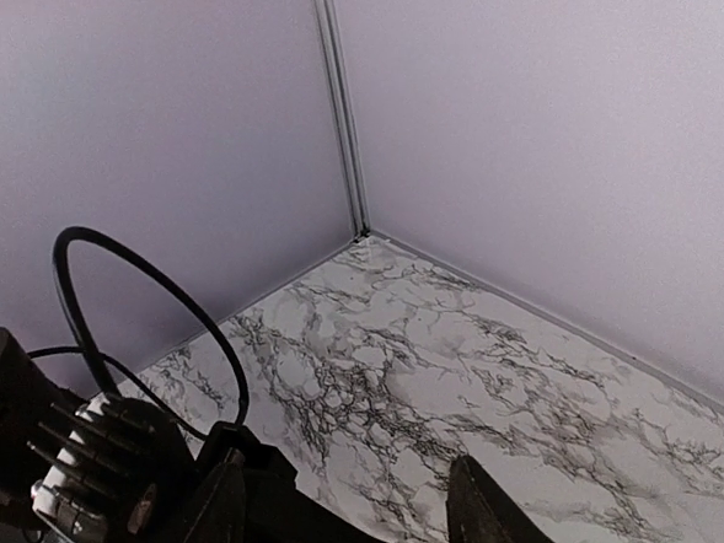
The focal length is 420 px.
The spot at (674, 229) appears at a camera distance of 0.449 m.
The z-distance from the camera to the spot at (125, 63) is 0.540 m.
The depth at the spot at (103, 332) is 0.666 m.
